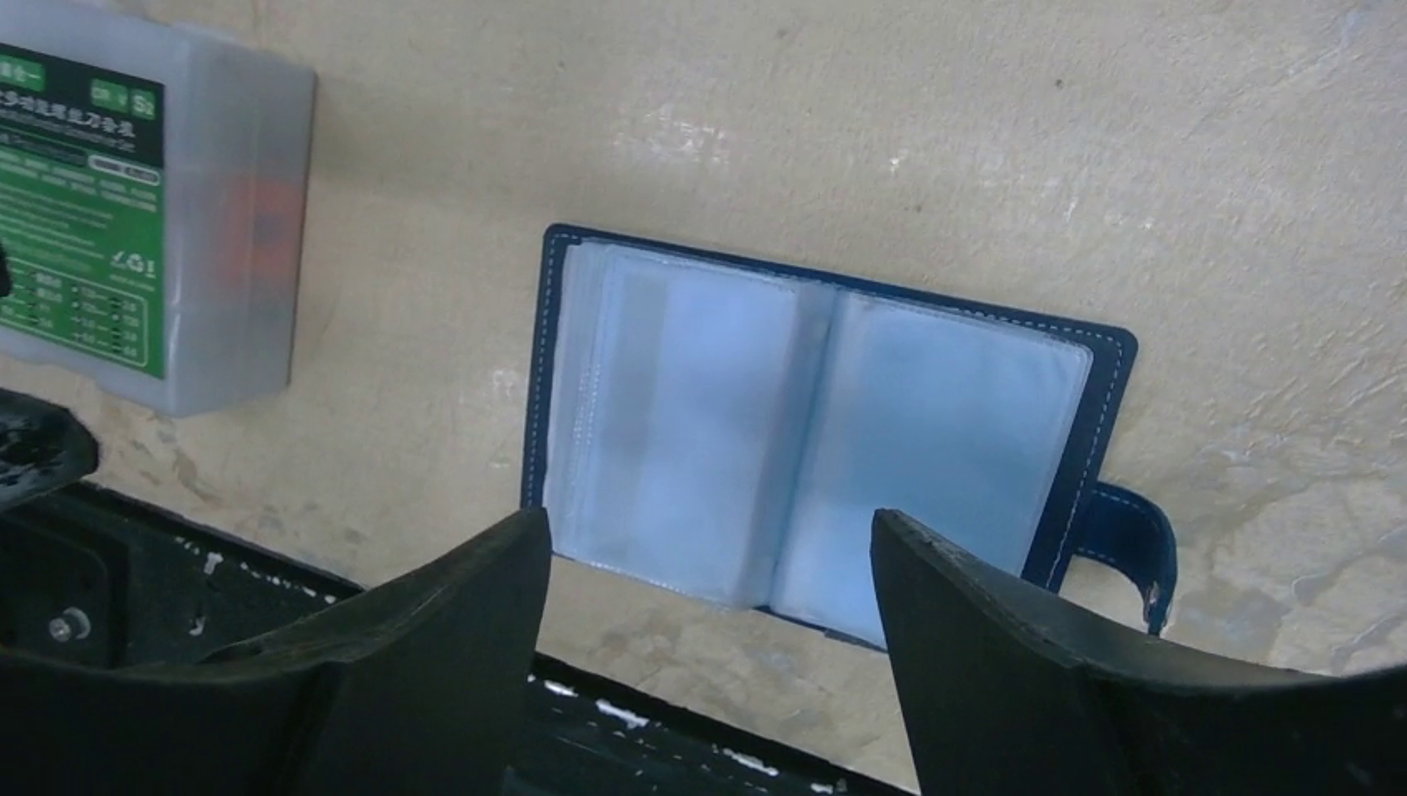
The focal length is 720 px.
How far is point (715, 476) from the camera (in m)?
0.200
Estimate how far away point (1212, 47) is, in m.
0.160
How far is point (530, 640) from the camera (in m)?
0.128
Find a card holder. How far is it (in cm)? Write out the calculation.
Location: (769, 398)
Edges: (530, 397), (1089, 504)
Apparent size = √((1089 - 530)² + (504 - 397)²) = 569 px
Actual size ≈ 15.9 cm
Depth = focal length · actual size / apparent size = 720 · 15.9 / 569 = 20.1 cm
